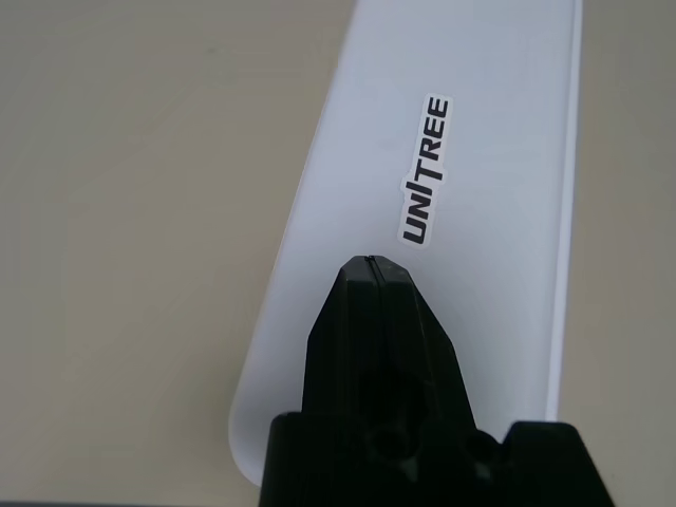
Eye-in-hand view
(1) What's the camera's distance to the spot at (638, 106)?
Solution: Around 14.4cm.
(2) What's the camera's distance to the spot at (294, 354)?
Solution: Around 12.0cm.
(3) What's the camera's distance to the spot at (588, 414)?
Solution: Around 11.6cm.
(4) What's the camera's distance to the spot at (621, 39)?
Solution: Around 15.4cm.
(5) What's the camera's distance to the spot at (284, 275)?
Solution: Around 13.2cm.
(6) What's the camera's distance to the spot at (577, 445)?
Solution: Around 6.1cm.
